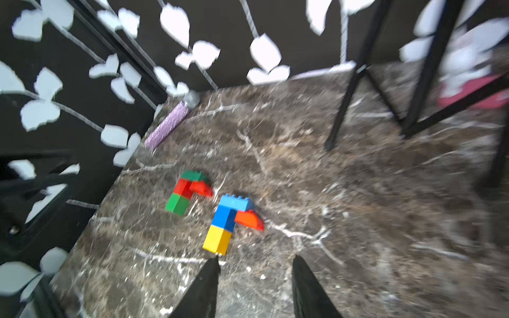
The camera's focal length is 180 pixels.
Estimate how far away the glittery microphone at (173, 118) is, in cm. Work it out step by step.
True size ≈ 24.1 cm
Edge pixels: (148, 147), (197, 93)
Apparent size = √((197 − 148)² + (147 − 93)²) = 73 px
Distance = focal length × true size ÷ apparent size = 180 × 24.1 ÷ 73 = 59.4 cm
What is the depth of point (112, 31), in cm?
62.6
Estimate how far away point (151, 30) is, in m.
0.568
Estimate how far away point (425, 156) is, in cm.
27.6
